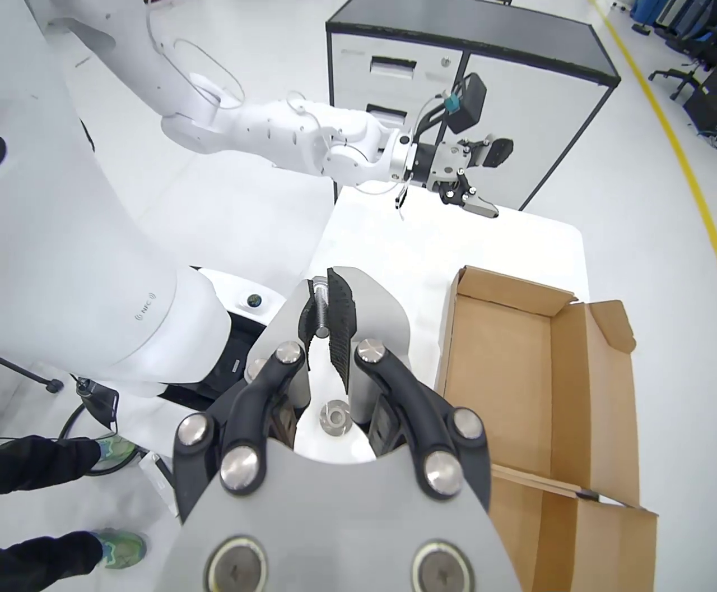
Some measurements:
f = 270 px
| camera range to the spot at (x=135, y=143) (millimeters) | 1825 |
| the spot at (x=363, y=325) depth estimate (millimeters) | 98 |
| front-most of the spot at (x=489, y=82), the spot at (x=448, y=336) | spot at (x=448, y=336) |
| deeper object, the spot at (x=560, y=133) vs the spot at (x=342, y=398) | spot at (x=560, y=133) |
